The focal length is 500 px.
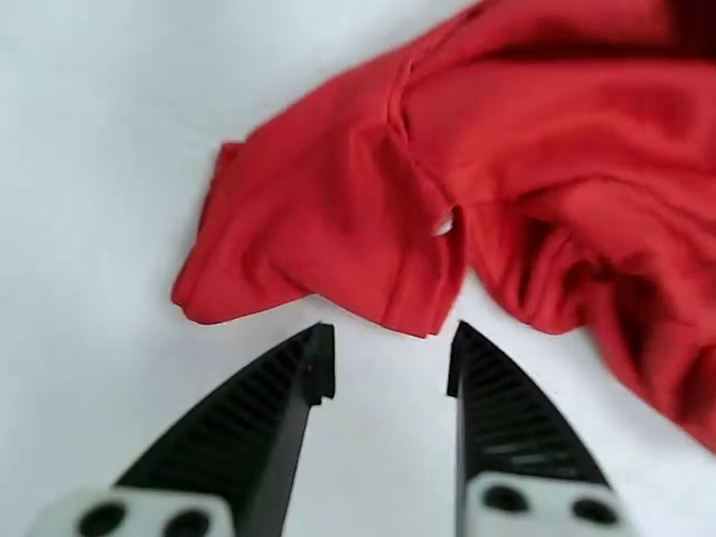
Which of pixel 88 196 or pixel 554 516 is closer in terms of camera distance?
pixel 554 516

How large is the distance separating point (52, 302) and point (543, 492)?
0.228 meters

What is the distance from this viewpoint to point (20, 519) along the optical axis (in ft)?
0.785

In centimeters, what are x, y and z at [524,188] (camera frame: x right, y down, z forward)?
(5.6, -2.8, 17.1)

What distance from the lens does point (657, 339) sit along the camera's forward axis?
0.488 ft

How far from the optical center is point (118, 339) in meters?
0.224

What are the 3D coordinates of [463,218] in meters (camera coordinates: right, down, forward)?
(0.037, -0.018, 0.176)

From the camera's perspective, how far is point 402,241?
18.9 cm

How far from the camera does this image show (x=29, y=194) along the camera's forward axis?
0.760 ft

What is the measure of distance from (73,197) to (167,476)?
0.613ft

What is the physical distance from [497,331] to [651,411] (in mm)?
59

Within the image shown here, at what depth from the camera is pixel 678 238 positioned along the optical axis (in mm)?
157

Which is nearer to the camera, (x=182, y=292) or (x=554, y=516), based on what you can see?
(x=554, y=516)

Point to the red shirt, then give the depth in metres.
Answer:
(503,168), 0.173 metres

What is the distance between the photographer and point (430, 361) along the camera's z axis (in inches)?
7.69

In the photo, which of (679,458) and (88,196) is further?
(88,196)

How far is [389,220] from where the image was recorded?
0.618 feet

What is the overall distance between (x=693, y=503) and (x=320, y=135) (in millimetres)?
189
